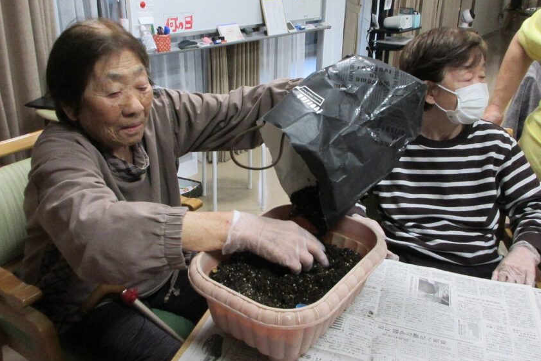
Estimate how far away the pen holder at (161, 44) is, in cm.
239.1
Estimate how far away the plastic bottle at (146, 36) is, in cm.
231.4
